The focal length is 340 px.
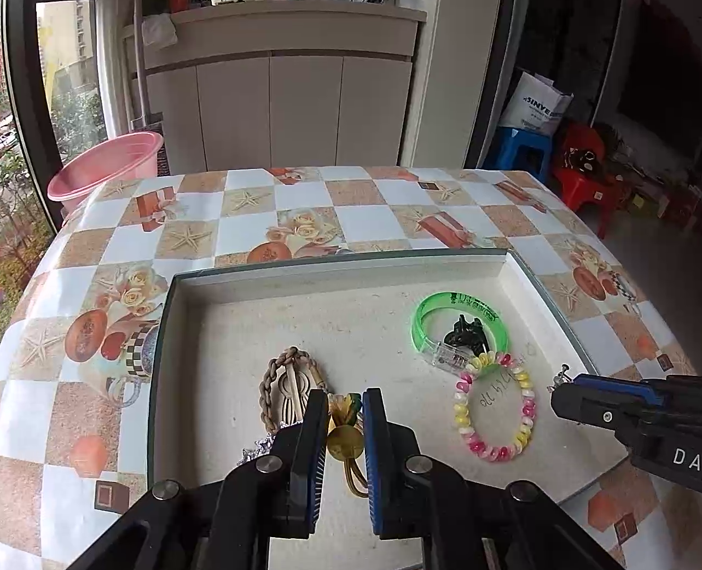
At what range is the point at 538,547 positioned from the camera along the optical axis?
0.135ft

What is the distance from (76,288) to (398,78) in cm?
138.8

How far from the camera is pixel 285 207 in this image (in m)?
0.37

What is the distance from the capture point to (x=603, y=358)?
249mm

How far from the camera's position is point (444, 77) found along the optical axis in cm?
112.9

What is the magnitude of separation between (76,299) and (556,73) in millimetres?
2202

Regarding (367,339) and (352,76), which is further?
(352,76)

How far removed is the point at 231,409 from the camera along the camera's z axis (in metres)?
0.19

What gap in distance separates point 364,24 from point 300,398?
136.3cm

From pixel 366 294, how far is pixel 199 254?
0.532 ft

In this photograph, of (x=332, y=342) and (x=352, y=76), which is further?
(x=352, y=76)

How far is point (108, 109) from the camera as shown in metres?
0.97

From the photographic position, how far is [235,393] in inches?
7.89

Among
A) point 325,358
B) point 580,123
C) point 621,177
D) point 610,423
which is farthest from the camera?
point 621,177

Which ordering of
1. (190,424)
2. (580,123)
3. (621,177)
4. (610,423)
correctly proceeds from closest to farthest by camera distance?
(610,423)
(190,424)
(580,123)
(621,177)

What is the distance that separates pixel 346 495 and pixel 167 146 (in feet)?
4.86

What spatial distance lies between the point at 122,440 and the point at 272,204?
28.4cm

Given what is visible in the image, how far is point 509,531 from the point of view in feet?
0.17

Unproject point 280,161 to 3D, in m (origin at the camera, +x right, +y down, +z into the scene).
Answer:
(-0.309, -0.555, 1.418)

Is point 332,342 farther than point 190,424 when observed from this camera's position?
Yes

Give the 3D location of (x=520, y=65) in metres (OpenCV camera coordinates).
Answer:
(0.855, -1.137, 1.297)

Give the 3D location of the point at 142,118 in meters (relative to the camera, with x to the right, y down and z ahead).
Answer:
(-0.794, -0.664, 1.008)

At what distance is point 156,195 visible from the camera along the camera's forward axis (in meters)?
0.37
